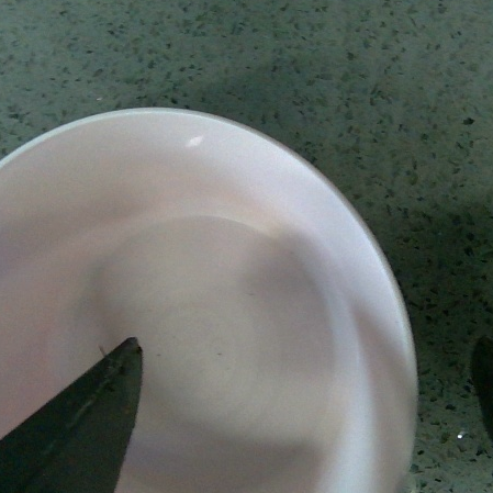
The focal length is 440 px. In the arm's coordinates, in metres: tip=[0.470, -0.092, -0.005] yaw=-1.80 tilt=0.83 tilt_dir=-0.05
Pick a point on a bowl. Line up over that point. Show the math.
Bowl: at (175, 230)
Spot straight below the gripper: (315, 357)
Error right in the image ≈ -0.044 m
Error up in the image ≈ 0.039 m
Image right, in the arm's axes = (cos(yaw), sin(yaw)) = (cos(-1.80), sin(-1.80)) = (-0.227, -0.974)
Image up, in the arm's axes = (-sin(yaw), cos(yaw)) = (0.974, -0.227)
Move = error right · image right + error up · image up = -0.044 · (-0.227, -0.974) + 0.039 · (0.974, -0.227) = (0.048, 0.034) m
Target = tip + move = (0.470, -0.092) + (0.048, 0.034) = (0.518, -0.058) m
Length of the move = √(0.048² + 0.034²) = 0.059 m
Lined up before moving (within 0.02 m)? 0.059 ≥ 0.02, so no
